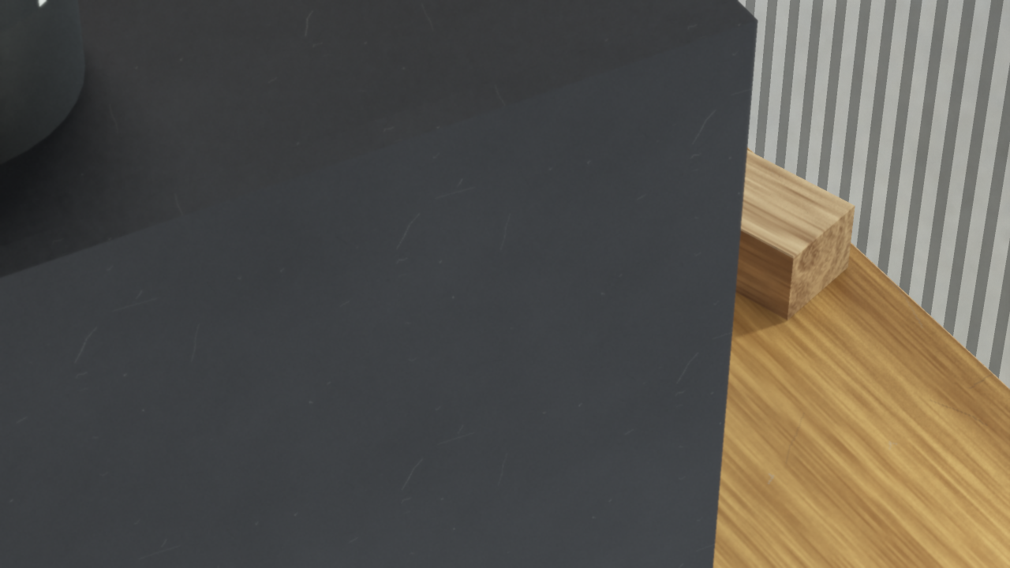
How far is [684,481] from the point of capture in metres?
0.93

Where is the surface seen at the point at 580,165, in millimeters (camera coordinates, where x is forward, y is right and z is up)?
(814, 21, 32)

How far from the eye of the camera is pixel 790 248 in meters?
1.18

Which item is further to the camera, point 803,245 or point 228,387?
point 803,245

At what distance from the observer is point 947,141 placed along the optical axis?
1773 mm

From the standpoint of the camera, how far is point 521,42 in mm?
806

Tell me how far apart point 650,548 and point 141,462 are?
203 mm

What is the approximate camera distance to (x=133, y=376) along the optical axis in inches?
30.62

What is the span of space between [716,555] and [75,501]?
14.33 inches

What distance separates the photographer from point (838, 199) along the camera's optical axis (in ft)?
3.93

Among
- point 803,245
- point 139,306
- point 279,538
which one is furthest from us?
point 803,245

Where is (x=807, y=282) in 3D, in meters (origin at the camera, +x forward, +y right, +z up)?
(1.194, 0.121, 0.000)

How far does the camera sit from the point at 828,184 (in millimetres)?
1909

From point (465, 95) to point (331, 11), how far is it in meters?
0.05

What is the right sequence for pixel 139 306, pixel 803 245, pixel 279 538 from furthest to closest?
pixel 803 245, pixel 279 538, pixel 139 306

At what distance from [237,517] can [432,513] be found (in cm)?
6.8

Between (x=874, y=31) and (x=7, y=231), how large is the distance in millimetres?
1115

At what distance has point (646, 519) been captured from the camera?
92.8 cm

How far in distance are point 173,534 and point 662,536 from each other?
0.598ft

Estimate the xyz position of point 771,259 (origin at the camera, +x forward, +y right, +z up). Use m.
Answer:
(1.182, 0.106, 0.010)

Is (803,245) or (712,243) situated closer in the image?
(712,243)

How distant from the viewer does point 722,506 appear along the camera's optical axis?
44.08 inches
